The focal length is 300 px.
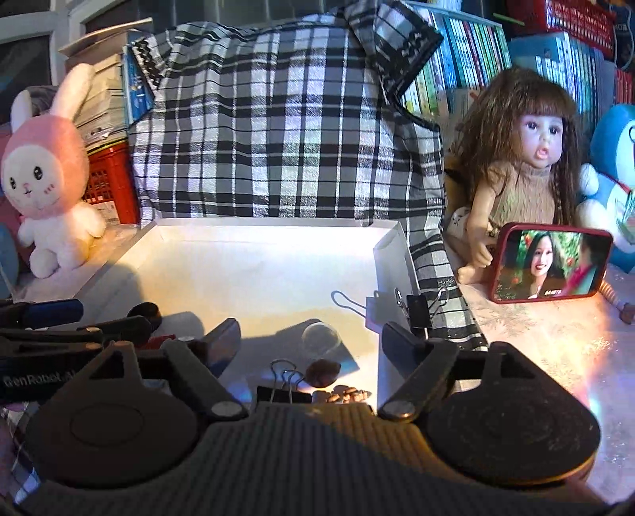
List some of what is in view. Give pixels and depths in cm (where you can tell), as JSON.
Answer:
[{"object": "red-cased phone", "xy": [551, 268], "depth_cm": 22.1}, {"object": "black binder clip", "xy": [283, 390], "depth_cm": 16.6}, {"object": "clear glass ball", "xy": [321, 337]}, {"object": "long-haired doll", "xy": [528, 158], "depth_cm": 23.7}]

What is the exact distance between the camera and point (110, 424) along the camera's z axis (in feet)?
0.137

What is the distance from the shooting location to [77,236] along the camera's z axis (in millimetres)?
331

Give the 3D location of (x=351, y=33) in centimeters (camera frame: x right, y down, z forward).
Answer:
(4.4, -25.6, 27.6)

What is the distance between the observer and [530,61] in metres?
0.266

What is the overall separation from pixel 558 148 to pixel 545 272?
13.3 cm

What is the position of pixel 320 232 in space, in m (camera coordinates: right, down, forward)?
(0.006, -0.022, 0.319)

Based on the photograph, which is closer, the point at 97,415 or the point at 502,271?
the point at 97,415

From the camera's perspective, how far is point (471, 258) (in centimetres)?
26.6

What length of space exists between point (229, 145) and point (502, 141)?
0.982ft

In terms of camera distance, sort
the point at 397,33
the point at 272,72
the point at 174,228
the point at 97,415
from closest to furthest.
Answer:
the point at 97,415
the point at 397,33
the point at 272,72
the point at 174,228

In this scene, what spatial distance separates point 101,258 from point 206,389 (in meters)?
0.392

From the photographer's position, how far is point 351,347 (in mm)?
210

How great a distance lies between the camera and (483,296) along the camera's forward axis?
250 millimetres

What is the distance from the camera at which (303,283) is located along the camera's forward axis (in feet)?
0.909

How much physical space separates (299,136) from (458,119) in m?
0.215

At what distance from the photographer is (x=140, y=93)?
0.323 meters

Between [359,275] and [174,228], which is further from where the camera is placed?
[174,228]
